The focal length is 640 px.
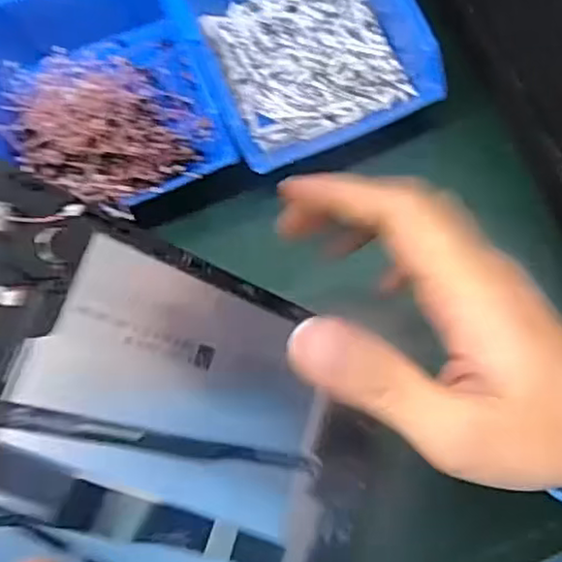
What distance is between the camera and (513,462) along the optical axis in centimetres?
21.2

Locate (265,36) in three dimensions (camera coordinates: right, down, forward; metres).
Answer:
(-0.004, -0.158, 0.429)

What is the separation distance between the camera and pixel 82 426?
21.2cm

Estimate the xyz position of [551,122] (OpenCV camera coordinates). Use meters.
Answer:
(0.152, -0.089, 0.334)

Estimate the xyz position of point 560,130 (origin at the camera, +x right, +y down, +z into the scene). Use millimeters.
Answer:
(155, -83, 329)

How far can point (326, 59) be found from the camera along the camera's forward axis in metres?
0.420

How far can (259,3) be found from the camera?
433 millimetres

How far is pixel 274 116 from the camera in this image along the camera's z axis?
41.9 cm

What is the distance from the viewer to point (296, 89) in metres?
0.419

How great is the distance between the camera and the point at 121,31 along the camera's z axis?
449 millimetres

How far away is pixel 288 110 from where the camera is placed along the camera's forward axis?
41.8 cm

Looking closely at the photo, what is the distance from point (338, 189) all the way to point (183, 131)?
20.4 cm

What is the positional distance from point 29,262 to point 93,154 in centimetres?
20.8

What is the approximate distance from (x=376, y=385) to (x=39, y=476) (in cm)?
10.3

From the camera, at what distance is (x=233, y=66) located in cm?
42.6

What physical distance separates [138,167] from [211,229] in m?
0.057
